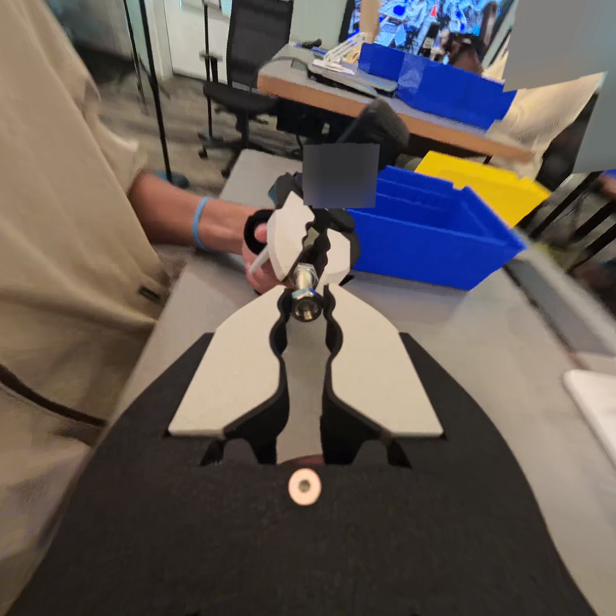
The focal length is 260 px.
Of pixel (x=381, y=119) and the silver nut at (x=305, y=296), the one nearer the lens is the silver nut at (x=305, y=296).
The distance from the camera to pixel (x=434, y=320) comes out to 38.7 centimeters.
Relative to the camera, the yellow bin at (x=483, y=186) sits at a depth of 59.0 centimeters.
